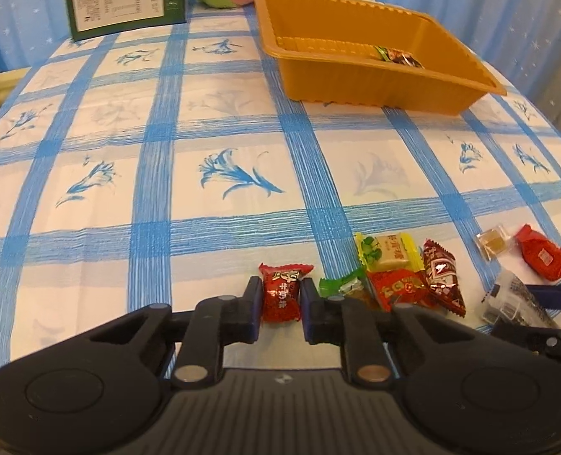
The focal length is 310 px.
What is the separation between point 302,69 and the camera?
0.245 metres

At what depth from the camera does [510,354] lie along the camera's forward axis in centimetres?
5.7

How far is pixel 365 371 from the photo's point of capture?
62mm

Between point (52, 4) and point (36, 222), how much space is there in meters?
0.991

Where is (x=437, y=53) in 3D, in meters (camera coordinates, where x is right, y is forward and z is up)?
(0.225, 0.355, 0.245)

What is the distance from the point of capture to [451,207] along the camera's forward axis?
23.5 cm

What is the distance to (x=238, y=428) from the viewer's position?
47 millimetres

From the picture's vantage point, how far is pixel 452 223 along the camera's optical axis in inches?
8.86

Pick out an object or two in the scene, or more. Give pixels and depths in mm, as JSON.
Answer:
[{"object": "yellow packet", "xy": [389, 256], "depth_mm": 188}, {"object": "orange tray", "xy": [375, 82], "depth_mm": 265}, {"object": "blue checked cloth", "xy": [165, 144], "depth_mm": 244}, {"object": "red wrapped candy", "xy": [283, 293], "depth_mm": 150}, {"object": "green candy", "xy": [339, 285], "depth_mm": 173}]

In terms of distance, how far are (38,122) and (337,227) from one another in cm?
32.4

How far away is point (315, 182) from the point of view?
23.5 cm

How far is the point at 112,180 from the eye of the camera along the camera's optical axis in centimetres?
21.8

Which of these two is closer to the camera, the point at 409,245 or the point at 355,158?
the point at 409,245

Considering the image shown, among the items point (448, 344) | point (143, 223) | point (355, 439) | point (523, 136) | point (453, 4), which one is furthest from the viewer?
point (453, 4)

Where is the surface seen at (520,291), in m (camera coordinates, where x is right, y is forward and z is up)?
(0.168, 0.168, -0.048)

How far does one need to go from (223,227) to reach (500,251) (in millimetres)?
213

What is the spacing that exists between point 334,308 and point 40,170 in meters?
0.269

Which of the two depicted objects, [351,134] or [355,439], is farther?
[351,134]
